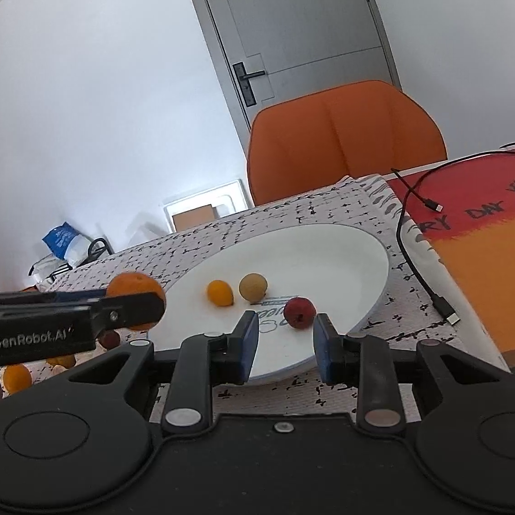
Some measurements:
Q: Passing an item from the spot of the yellow fruit seen at x=252, y=288 to the spot of the peeled mandarin seen at x=17, y=378, which image direction does it move: right or left?
A: left
Q: Where would you grab the peeled mandarin seen at x=17, y=378, its right or left side, to pull it out toward the nearest side edge of the image?
A: left
Q: If the photo is cropped starting at the lower edge, would the yellow fruit seen at x=252, y=288 be removed before the peeled mandarin seen at x=17, y=378?
A: no
